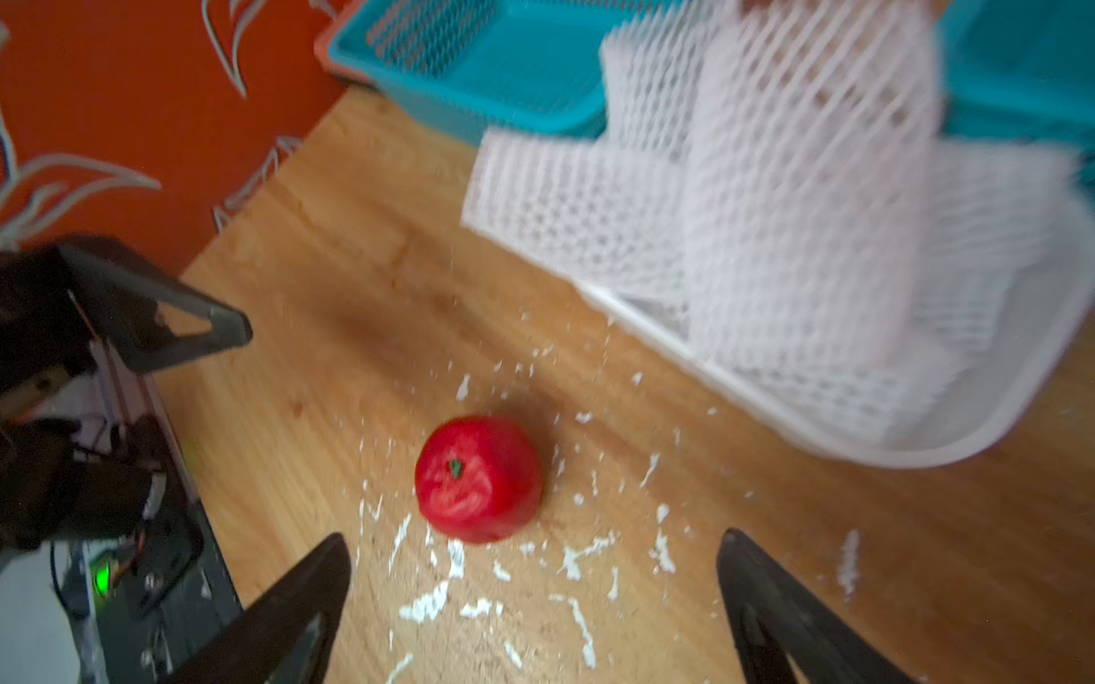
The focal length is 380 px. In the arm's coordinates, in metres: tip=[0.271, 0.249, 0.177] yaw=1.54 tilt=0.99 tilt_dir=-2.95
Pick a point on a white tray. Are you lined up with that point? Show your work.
White tray: pixel (986, 400)
Going straight down, the gripper lands at: (623, 552)
Gap right in the picture: about 0.160 m
Gap up in the picture: about 0.051 m
Picture right, in the arm's axes = (cos(yaw), sin(yaw)) = (cos(1.54), sin(1.54)) = (0.031, 1.000)
Picture up, in the arm's axes = (-sin(yaw), cos(yaw)) = (-1.000, 0.031)
Move = gap right * picture right + gap up * picture up = 0.160 * (0.031, 1.000) + 0.051 * (-1.000, 0.031) = (-0.046, 0.162) m
New position = tip + move = (0.271, 0.249) + (-0.046, 0.162) = (0.225, 0.411) m
Distance to move = sqrt((-0.046)^2 + 0.162^2) = 0.168 m
Lined up (within 0.02 m)? 0.168 >= 0.02, so no
